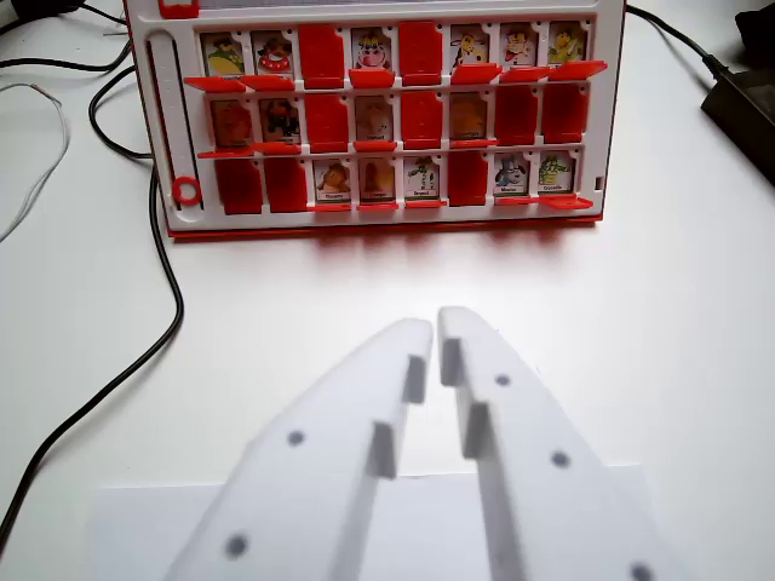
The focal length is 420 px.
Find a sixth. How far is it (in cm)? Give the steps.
Location: (466, 178)
Endpoints: (468, 153), (468, 205)
Size in pixels = 205 - 153 = 52 px
True size: about 3.5 cm
Distance from the camera = focal length * true size / size in pixels = 420 * 3.5 / 52 = 28.3 cm
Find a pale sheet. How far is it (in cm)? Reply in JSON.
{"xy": [132, 531], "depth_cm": 21.2}
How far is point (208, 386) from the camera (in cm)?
25.1
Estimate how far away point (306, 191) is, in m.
0.295
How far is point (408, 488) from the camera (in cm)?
22.2
